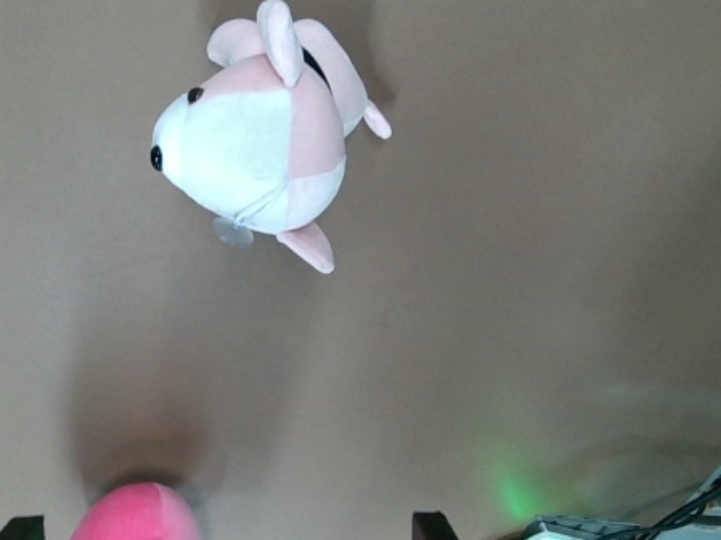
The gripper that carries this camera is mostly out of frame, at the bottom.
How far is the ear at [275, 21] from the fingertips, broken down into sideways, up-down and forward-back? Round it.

Shift 0.02 meters to the right, 0.18 meters up and 0.18 meters forward.

